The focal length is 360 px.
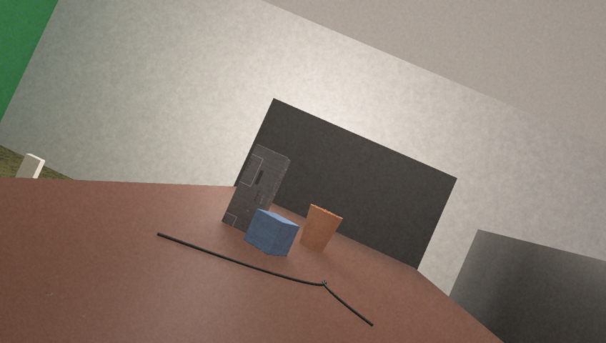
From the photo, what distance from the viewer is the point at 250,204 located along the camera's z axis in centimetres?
66.7

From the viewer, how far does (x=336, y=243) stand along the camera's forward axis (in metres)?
1.107

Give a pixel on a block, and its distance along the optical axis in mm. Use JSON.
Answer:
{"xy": [271, 233], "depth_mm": 581}

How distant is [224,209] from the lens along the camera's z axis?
2.674ft

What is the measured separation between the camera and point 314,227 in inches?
31.13

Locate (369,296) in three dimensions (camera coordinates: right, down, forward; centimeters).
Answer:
(11.0, 20.8, 60.5)

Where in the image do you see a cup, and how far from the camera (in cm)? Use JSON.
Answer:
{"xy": [319, 229], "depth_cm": 78.8}

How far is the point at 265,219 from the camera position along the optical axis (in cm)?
59.3

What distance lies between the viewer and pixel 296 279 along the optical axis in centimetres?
49.5

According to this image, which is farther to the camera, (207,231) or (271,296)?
(207,231)

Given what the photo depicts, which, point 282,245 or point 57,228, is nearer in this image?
point 57,228

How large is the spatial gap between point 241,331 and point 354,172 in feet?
3.930

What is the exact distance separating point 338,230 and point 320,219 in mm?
679

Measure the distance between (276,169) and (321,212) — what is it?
17.4cm

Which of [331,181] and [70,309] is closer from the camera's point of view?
[70,309]

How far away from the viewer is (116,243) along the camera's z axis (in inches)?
13.83

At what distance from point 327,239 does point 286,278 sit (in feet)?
1.060

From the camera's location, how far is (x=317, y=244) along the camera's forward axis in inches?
31.19

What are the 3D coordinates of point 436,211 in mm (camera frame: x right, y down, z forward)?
(528, 156, 1430)

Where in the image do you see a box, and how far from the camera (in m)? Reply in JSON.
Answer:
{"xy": [256, 187], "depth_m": 0.668}
